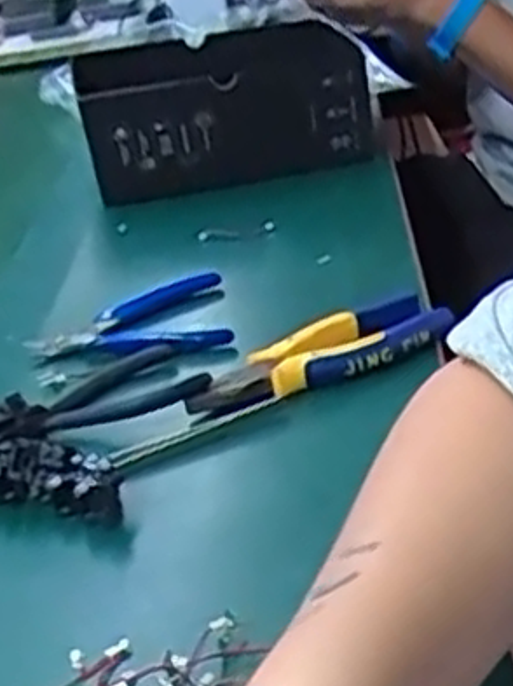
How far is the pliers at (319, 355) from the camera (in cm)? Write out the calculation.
Edges: (187, 401), (451, 324)
Physical size parallel to the image plane: about 15.5 cm
Size in pixels = sqrt((451 - 187)^2 + (401 - 324)^2) = 275 px
Focal length: about 1090 px
Depth = focal length * physical size / size in pixels = 1090 * 15.5 / 275 = 61.4 cm
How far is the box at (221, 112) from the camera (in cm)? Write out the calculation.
Edges: (83, 131), (368, 83)
Physical size parallel to the image plane: about 26.0 cm
Size in pixels = sqrt((368 - 83)^2 + (131 - 83)^2) = 289 px
Depth = focal length * physical size / size in pixels = 1090 * 26.0 / 289 = 98.1 cm
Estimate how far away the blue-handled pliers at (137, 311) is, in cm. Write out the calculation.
Edges: (46, 362), (221, 277)
Physical size parallel to the image plane: about 12.4 cm
Size in pixels = sqrt((221 - 46)^2 + (362 - 277)^2) = 195 px
Depth = focal length * physical size / size in pixels = 1090 * 12.4 / 195 = 69.3 cm
